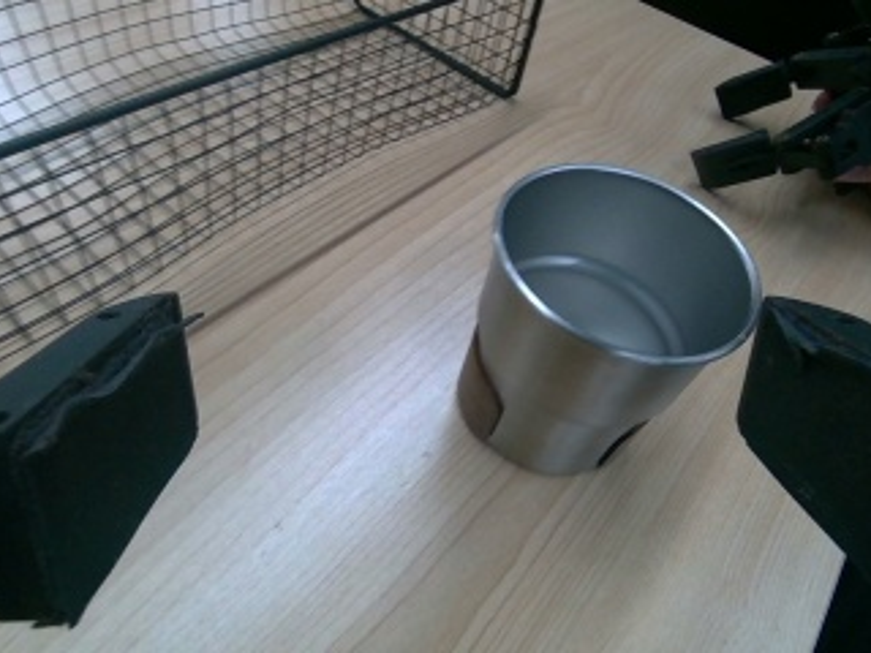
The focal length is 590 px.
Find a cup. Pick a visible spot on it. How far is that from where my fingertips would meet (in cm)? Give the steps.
Where the fingertips would meet: at (482, 337), depth ≈ 11.2 cm
Cup: at (605, 316), depth ≈ 21.8 cm
Forward = object depth - fingertip depth = 21.8 - 11.2 = 10.6 cm
Right of the fingertips ≈ 5.5 cm
Down from the fingertips ≈ -0.6 cm
Distance = sqrt(forward^2 + right^2 + down^2) = sqrt(10.6^2 + 5.5^2 + (-0.6)^2) = 12.0 cm
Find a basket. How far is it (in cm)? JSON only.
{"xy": [126, 164], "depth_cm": 28.4}
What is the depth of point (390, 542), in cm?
19.3
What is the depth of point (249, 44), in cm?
36.3
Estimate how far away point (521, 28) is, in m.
0.42
